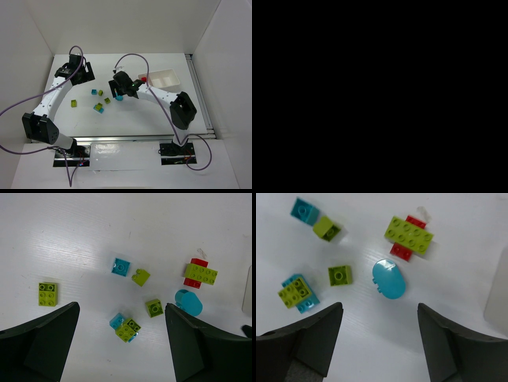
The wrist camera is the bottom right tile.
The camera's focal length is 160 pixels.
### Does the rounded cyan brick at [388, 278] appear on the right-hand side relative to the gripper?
yes

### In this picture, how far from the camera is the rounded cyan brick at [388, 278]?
23.2 cm

